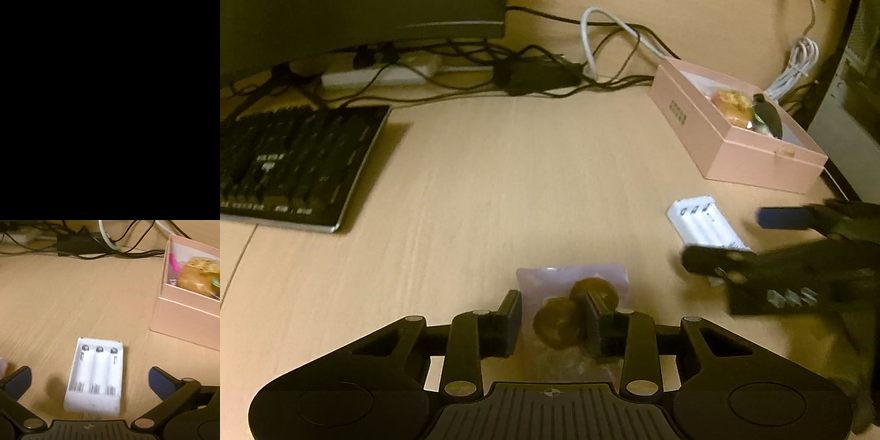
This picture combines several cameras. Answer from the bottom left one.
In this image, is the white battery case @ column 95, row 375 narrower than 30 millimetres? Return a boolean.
False
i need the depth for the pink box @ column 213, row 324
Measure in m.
0.183 metres.
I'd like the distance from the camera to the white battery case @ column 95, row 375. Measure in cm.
17.4 centimetres.
